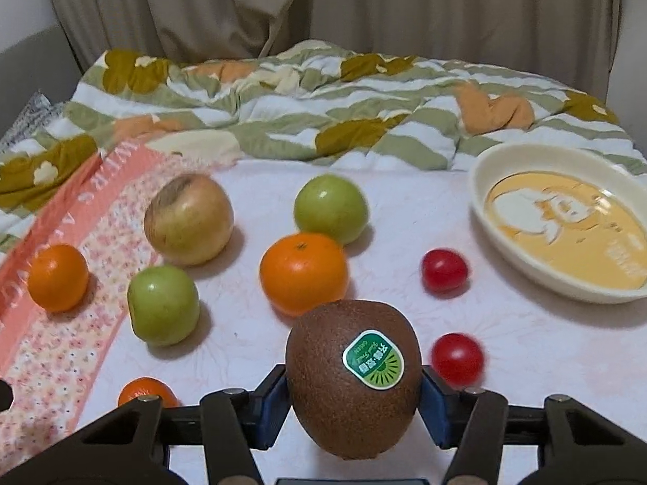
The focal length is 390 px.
Prompt: Estimate the brown kiwi's real width, not how big it looks in the image. Give it in centimeters.
Response: 4.3 centimeters

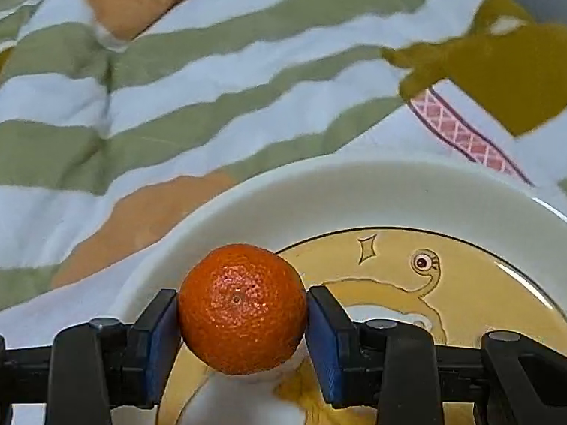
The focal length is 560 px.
Prompt: Estimate the orange at (242, 307)'s real width, not how big it looks in the image. Give it in centimeters.
Response: 3.2 centimeters

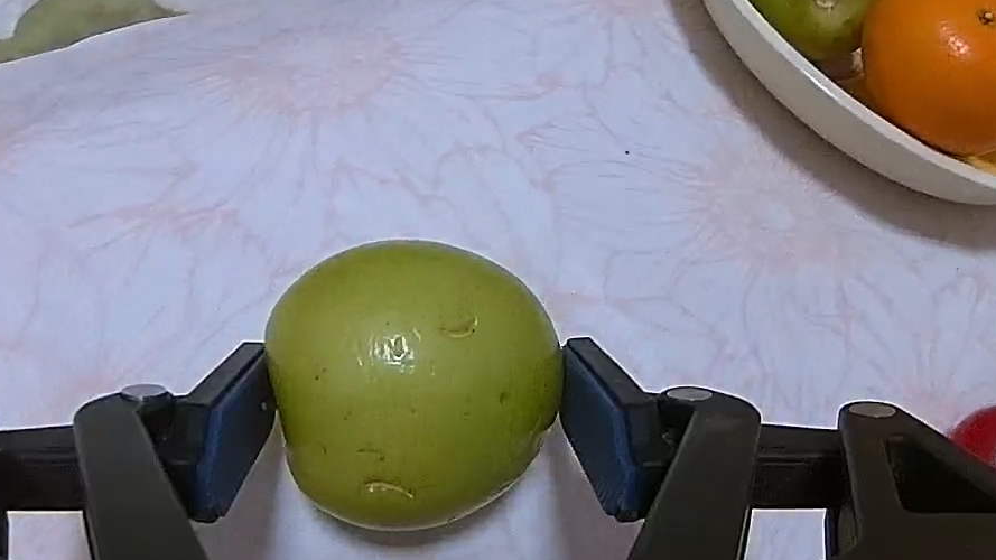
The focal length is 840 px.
Prompt: Estimate the green apple at (416, 367)'s real width, not how big it looks in the image. Give it in centimeters.
Response: 4.8 centimeters

